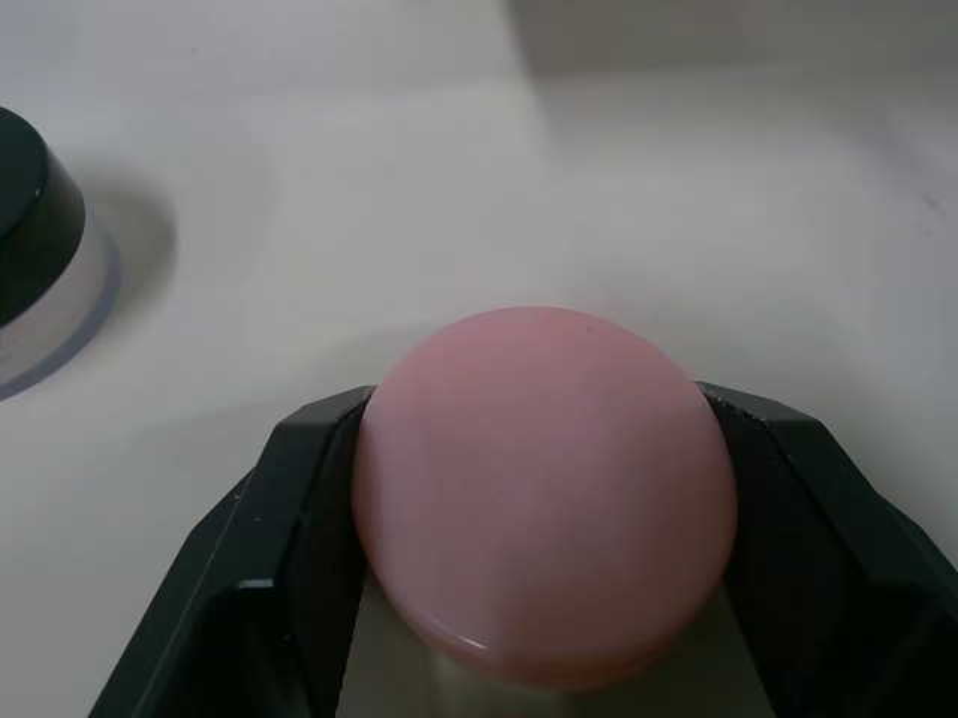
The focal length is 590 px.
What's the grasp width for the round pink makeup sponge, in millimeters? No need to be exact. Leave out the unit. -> 51
